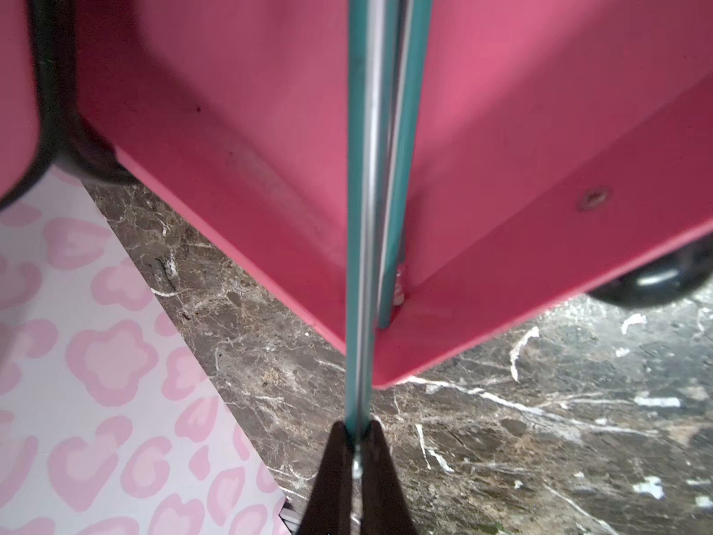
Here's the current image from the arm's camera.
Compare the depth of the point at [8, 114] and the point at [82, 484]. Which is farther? The point at [82, 484]
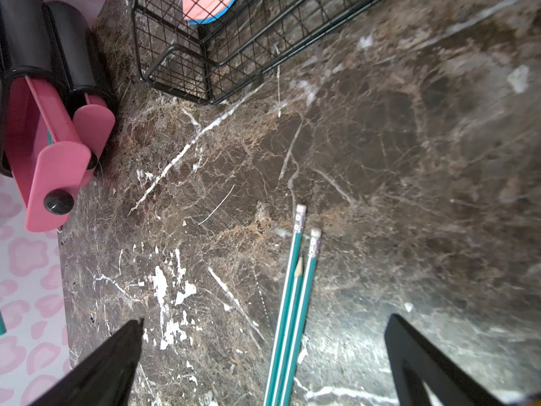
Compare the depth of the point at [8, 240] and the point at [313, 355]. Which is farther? The point at [8, 240]
